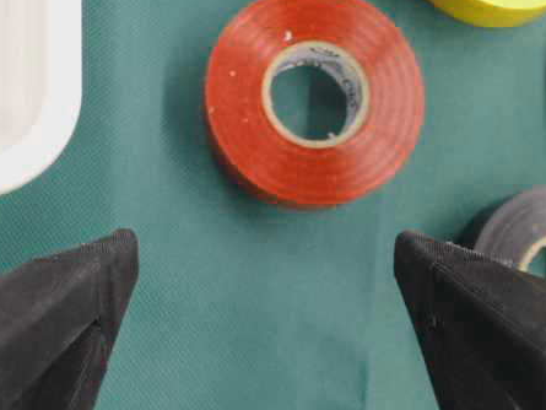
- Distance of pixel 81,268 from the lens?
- 13.5 cm
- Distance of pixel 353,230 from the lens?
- 27.4 cm
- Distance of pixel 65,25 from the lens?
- 22.7 cm
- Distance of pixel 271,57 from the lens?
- 25.9 cm
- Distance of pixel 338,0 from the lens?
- 26.5 cm
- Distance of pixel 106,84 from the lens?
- 26.6 cm
